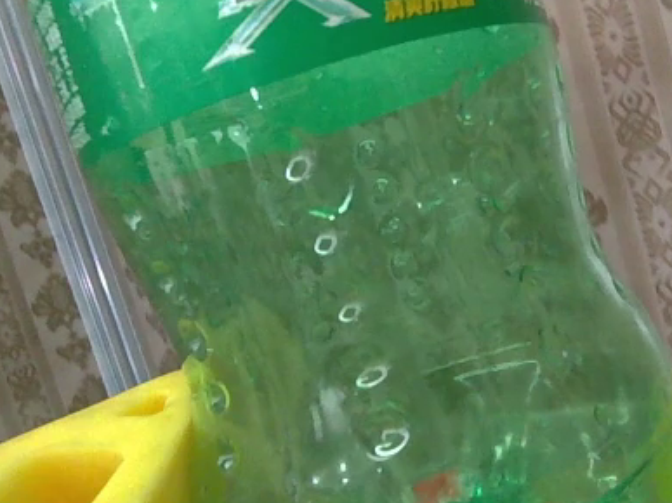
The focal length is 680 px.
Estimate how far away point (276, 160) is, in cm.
6.2
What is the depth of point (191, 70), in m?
0.06
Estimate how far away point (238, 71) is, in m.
0.06
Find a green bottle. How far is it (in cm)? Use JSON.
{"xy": [341, 172], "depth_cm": 6.2}
